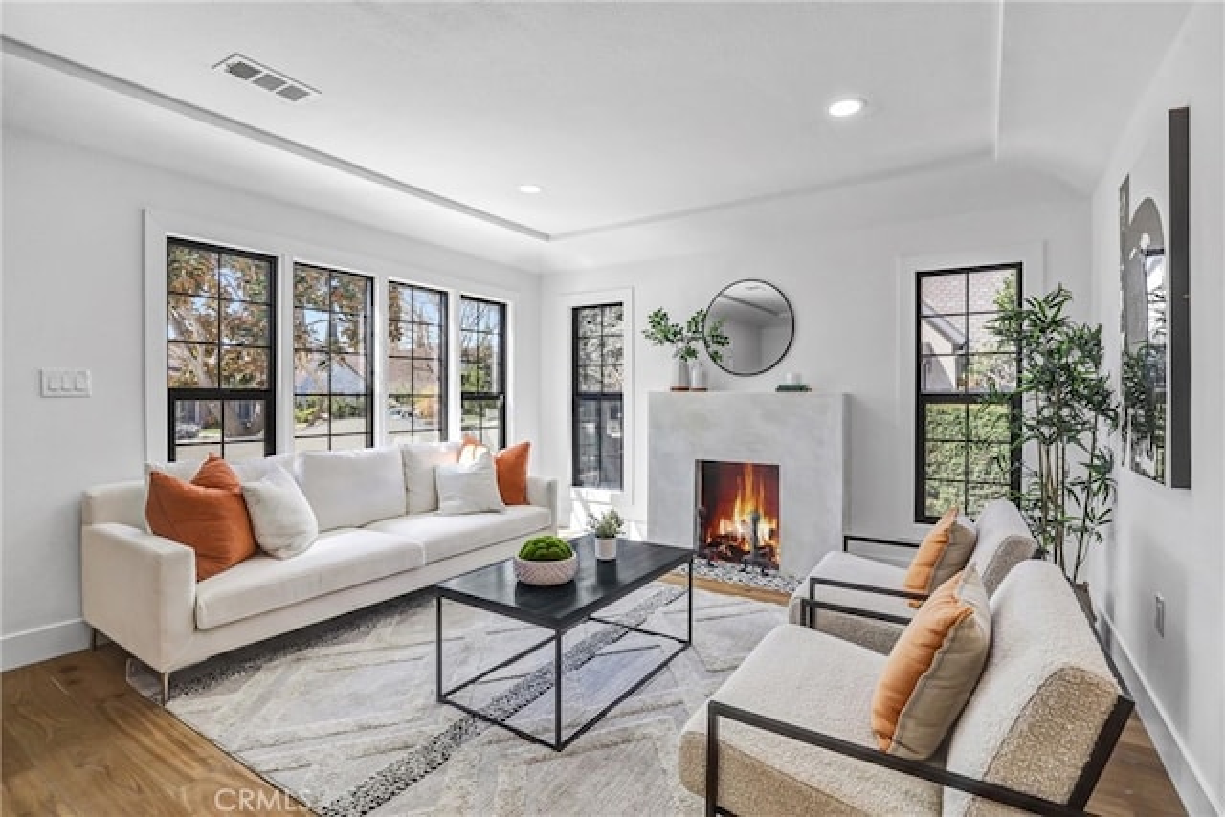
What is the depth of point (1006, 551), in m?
2.172
